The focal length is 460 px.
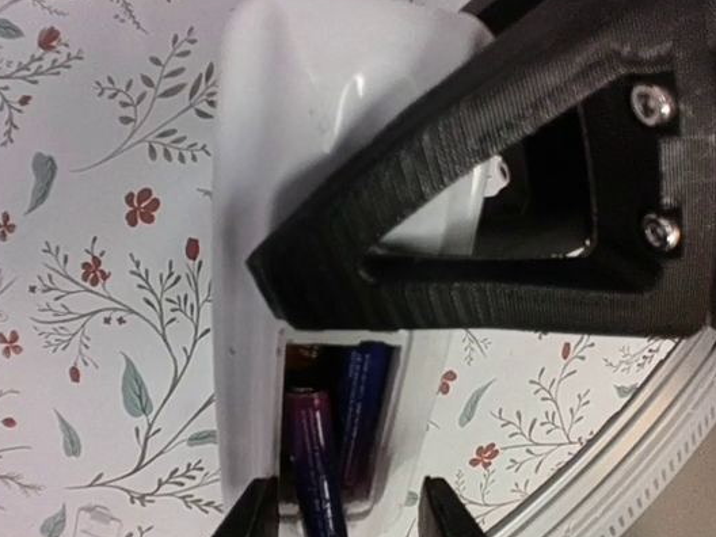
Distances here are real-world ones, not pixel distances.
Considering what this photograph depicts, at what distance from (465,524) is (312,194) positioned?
0.206 ft

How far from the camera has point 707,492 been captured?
1.159ft

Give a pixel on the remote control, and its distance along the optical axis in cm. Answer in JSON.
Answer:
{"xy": [324, 106], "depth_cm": 6.4}

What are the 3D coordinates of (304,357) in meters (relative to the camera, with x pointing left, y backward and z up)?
(0.010, -0.086, -0.017)

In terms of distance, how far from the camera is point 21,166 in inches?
6.49

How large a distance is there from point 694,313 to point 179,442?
0.212 m

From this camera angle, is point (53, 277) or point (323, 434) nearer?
point (323, 434)

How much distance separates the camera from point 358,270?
68 mm

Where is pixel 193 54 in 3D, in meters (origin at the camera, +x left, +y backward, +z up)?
(0.072, -0.181, 0.094)

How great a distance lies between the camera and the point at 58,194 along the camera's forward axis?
0.565ft

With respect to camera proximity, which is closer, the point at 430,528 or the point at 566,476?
the point at 430,528

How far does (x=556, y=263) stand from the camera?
75mm

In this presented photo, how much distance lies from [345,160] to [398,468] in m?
0.072

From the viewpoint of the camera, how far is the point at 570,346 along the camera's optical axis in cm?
25.9

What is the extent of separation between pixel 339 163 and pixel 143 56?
0.526 feet

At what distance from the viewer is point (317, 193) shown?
0.066 meters

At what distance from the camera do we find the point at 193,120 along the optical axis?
0.607ft

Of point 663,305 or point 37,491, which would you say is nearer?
point 663,305
